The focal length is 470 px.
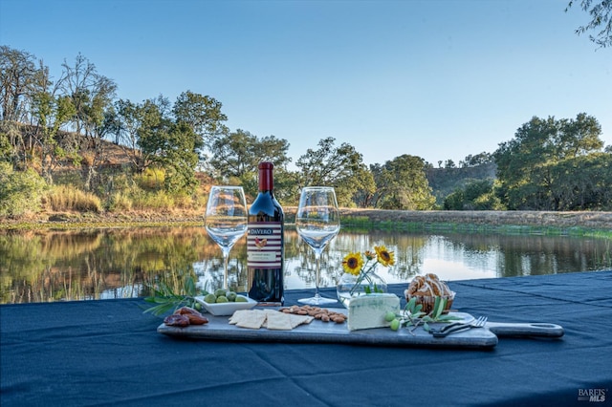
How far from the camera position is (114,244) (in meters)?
7.63

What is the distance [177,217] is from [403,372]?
12725 millimetres

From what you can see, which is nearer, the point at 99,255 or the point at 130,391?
the point at 130,391

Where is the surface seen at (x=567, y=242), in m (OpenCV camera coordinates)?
(5.22, 0.77, 9.34)

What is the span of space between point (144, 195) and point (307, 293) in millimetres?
13468

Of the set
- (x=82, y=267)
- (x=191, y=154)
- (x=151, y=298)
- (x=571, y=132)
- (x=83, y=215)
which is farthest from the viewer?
(x=571, y=132)

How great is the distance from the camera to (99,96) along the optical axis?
16.2m

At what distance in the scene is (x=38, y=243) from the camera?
299 inches

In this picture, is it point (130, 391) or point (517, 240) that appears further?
point (517, 240)

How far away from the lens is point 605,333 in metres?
0.68

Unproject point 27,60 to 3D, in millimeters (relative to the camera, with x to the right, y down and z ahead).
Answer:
(-8818, -4523, 14797)

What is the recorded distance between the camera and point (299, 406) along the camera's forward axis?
0.40 m

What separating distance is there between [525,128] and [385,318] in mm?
21731

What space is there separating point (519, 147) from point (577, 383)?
21.1 m

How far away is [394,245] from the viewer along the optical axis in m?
8.09

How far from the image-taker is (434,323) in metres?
0.67

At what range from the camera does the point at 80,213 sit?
38.2 feet

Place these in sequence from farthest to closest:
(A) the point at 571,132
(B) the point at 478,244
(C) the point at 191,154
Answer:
(A) the point at 571,132 > (C) the point at 191,154 > (B) the point at 478,244

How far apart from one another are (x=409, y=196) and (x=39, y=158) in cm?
1483

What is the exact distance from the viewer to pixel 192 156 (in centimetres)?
1520

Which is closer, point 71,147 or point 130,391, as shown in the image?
point 130,391

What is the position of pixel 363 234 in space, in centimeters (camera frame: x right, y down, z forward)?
(132, 71, 1068)

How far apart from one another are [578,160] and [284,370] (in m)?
18.8
